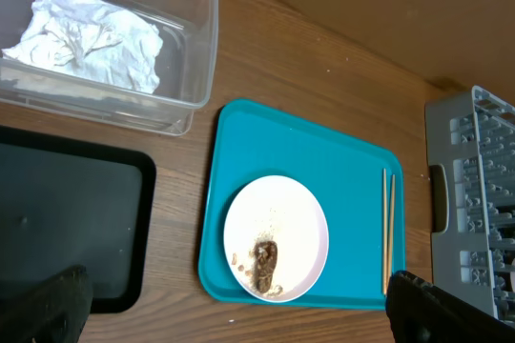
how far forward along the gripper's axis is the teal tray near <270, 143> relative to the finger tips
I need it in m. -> Estimated 0.411 m.
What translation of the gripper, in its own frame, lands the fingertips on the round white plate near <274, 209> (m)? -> Move the gripper 0.052 m to the right, 0.192 m down and 0.337 m forward.
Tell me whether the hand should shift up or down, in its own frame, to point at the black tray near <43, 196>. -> To aim directly at the black tray near <43, 196>, the end effector must shift, in its own frame, down.
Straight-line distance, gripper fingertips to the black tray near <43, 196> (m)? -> Roughly 0.346 m.
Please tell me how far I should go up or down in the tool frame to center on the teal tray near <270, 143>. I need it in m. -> The gripper's vertical error to the teal tray near <270, 143>, expressed in its own frame, is 0.111 m down.
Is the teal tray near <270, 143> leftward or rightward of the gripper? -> Right for the teal tray near <270, 143>.
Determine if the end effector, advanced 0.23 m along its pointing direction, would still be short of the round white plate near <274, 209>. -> yes
